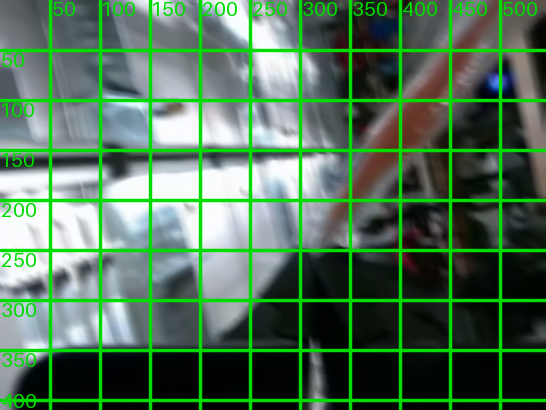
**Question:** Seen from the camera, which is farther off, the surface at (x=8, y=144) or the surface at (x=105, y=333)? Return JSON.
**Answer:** {"result": "surface at (x=105, y=333)"}

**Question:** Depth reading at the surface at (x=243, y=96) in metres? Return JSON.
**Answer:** {"result_m": 5.23}

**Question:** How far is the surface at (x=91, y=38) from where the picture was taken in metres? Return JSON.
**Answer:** {"result_m": 2.56}

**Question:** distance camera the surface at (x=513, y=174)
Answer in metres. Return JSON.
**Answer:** {"result_m": 2.58}

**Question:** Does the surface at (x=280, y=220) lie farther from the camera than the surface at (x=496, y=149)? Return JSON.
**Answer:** {"result": true}

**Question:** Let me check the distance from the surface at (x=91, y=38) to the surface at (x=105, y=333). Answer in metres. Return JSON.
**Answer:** {"result_m": 1.96}

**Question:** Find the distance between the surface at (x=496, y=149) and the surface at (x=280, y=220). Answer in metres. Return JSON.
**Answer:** {"result_m": 3.21}

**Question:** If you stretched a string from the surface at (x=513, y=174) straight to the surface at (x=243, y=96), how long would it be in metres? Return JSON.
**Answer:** {"result_m": 3.64}

